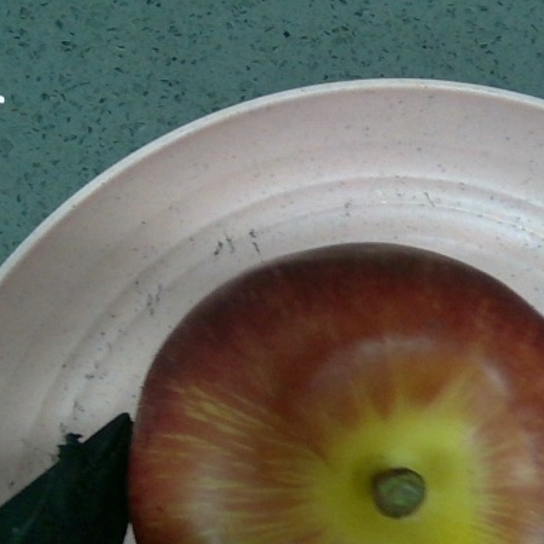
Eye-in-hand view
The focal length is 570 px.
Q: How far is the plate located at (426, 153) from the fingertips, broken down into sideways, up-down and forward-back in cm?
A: right by 2.1 cm / up by 3.3 cm / forward by 7.5 cm
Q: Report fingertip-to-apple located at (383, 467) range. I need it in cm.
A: roughly 3.2 cm
